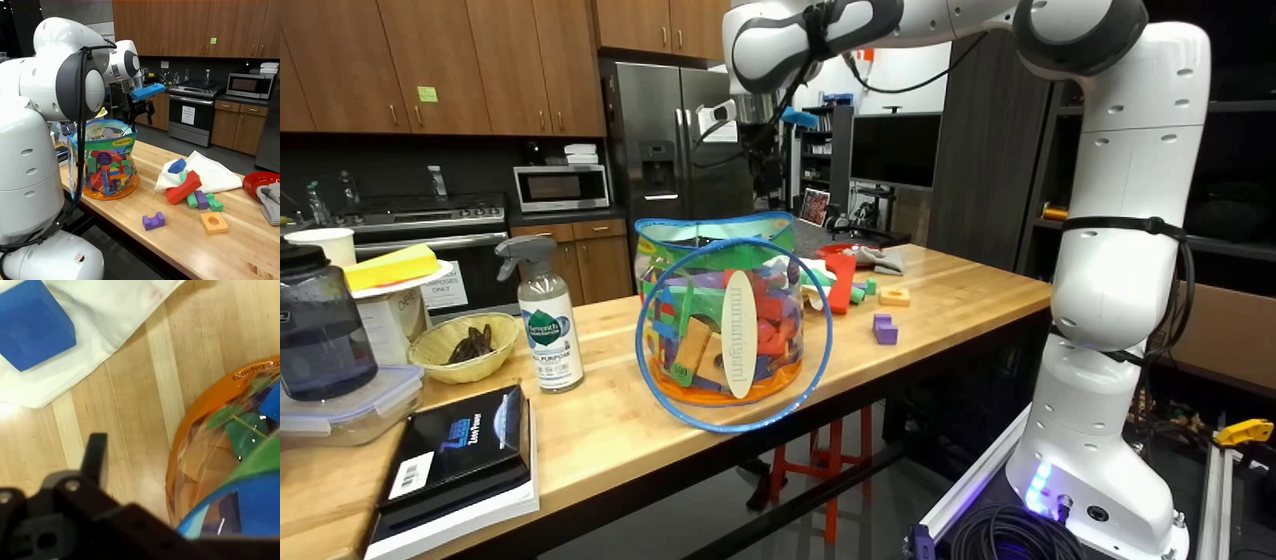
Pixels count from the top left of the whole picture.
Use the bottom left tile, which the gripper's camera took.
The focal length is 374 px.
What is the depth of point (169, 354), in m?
0.438
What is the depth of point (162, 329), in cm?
43.3
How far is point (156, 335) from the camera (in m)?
0.435
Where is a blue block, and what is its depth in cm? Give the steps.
Pixel: (26, 323)
Edges: (5, 291), (43, 362)
Size in the image = √((43 − 5)² + (362 − 291)²) = 81 px
Real size ≈ 8.3 cm
Distance = focal length × real size / size in the image = 374 × 8.3 / 81 = 38.3 cm
